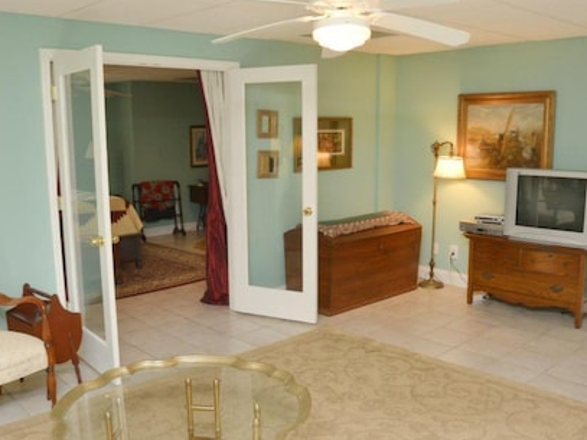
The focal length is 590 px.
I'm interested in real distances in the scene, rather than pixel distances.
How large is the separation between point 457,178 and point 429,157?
1.62 feet

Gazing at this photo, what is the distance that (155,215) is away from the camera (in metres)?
8.91

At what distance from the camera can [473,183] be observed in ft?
19.1

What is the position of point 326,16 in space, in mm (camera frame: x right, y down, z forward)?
(145, -891, 2610)

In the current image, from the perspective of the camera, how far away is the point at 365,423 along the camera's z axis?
127 inches

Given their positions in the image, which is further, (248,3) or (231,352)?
(231,352)

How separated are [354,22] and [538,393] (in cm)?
246

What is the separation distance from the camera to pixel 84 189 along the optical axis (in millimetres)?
3866

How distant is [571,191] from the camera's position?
4.86 metres

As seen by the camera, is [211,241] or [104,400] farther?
[211,241]

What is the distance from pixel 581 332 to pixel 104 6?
164 inches

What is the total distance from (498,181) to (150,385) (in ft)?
12.9

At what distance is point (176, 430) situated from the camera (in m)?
2.63

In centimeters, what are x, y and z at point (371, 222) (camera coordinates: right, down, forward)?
(73, 3, 559)

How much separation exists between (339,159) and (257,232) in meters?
1.29

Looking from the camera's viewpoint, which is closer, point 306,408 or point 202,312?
point 306,408

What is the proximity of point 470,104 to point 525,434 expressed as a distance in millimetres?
3435

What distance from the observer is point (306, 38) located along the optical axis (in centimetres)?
505

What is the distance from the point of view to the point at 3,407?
3438 mm

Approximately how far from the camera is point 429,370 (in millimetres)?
3932

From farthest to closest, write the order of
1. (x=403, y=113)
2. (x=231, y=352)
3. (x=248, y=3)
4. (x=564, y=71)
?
1. (x=403, y=113)
2. (x=564, y=71)
3. (x=231, y=352)
4. (x=248, y=3)

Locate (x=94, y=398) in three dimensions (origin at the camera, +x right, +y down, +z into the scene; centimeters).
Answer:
(-90, 81, 268)

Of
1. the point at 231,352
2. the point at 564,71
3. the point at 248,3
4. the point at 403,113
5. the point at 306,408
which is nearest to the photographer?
the point at 306,408
